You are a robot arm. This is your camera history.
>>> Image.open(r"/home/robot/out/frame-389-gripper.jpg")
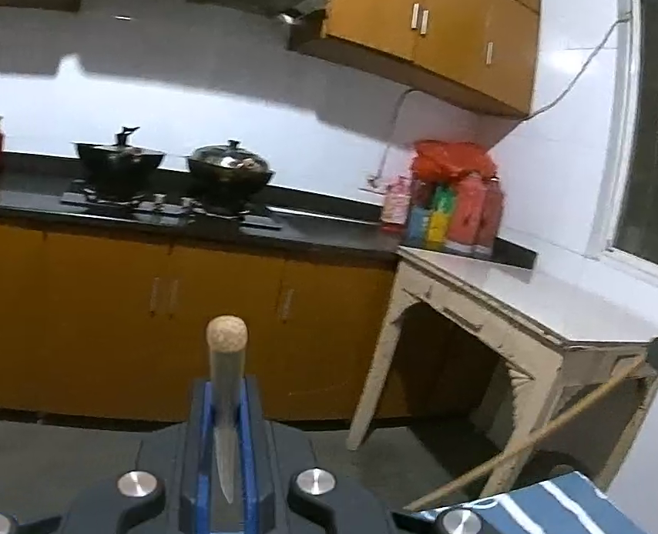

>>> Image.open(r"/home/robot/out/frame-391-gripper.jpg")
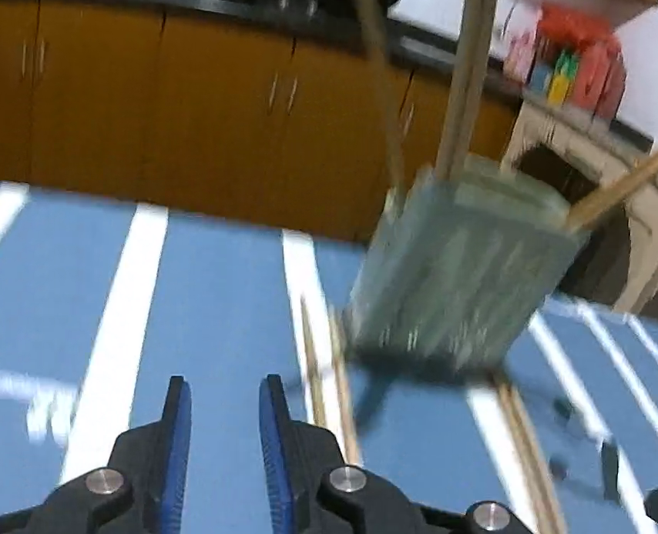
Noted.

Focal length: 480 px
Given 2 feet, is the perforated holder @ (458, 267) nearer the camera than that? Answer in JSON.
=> {"estimate": true}
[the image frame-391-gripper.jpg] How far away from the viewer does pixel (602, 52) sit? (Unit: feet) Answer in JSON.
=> {"estimate_ft": 5.3}
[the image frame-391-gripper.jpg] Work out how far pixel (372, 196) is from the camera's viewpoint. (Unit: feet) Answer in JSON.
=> {"estimate_ft": 5.3}
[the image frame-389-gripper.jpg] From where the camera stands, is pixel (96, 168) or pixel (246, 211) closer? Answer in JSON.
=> {"estimate": "pixel (96, 168)"}
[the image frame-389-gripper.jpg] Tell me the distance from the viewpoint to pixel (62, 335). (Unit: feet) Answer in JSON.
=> {"estimate_ft": 4.2}
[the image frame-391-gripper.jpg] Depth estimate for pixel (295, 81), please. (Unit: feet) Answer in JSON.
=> {"estimate_ft": 4.4}
